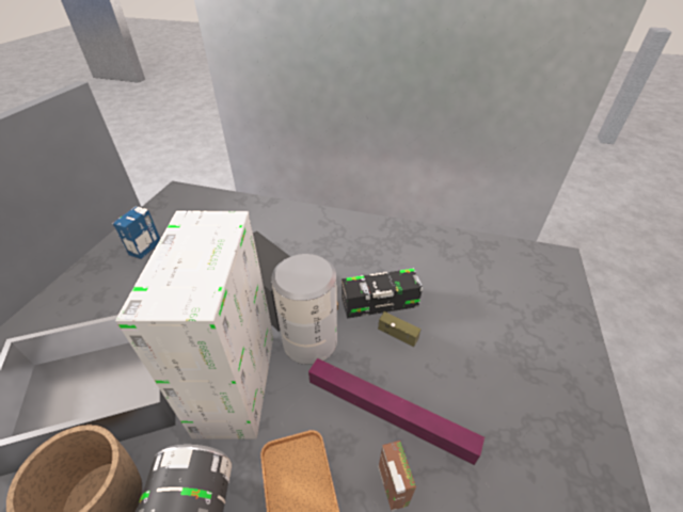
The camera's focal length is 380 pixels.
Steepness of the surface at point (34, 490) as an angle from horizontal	88 deg
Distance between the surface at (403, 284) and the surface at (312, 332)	5.8 in
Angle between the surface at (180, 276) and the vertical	90 deg
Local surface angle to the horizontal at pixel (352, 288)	0 deg
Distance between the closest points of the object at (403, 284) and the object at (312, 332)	1.0 in
